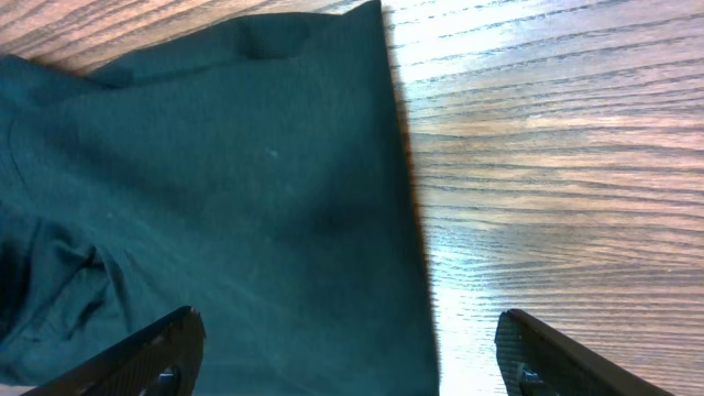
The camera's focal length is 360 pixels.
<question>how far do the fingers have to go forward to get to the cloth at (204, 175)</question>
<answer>about 12.5cm</answer>
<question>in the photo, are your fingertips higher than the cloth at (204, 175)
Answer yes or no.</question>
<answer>no</answer>
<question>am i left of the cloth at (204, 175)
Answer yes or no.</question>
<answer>no</answer>
